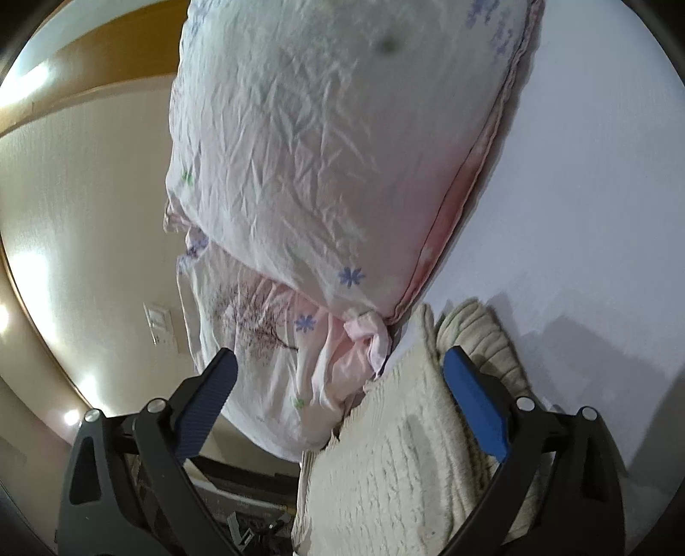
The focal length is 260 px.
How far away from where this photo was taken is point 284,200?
18.3 centimetres

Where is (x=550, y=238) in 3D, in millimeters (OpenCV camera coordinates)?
(87, -17, 81)

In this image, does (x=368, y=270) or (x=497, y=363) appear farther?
(x=368, y=270)

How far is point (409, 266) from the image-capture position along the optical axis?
0.196 meters

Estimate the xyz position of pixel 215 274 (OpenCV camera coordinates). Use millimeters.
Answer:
(-164, -8, 314)

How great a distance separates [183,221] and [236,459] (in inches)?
39.95

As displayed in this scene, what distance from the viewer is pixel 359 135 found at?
143 mm

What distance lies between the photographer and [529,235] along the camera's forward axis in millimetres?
94

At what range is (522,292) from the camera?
3.69 inches

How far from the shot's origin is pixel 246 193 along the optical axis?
19.9 centimetres

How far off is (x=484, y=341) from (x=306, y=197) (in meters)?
0.143

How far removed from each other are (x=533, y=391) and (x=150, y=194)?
58.9 centimetres

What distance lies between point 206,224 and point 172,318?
1.184 ft

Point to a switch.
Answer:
(161, 325)

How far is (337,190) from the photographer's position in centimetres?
17.0

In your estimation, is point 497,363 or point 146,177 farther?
point 146,177

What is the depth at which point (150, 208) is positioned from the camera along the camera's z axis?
0.402 meters

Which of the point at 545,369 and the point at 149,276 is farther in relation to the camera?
the point at 149,276
